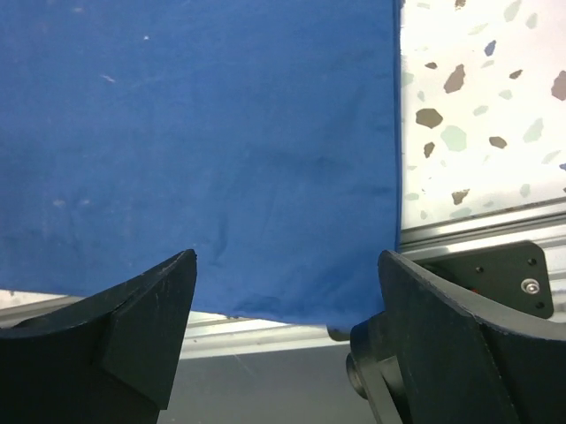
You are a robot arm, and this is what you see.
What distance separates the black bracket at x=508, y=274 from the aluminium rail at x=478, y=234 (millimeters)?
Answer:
43
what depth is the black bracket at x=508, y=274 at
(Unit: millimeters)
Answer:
298
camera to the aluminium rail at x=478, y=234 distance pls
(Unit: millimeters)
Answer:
301
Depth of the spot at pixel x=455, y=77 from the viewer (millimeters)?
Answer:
274
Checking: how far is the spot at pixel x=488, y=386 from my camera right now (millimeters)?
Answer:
68
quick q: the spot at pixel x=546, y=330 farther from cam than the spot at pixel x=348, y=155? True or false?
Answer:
false
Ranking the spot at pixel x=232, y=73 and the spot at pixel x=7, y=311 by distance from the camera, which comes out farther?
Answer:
spot at pixel x=7, y=311
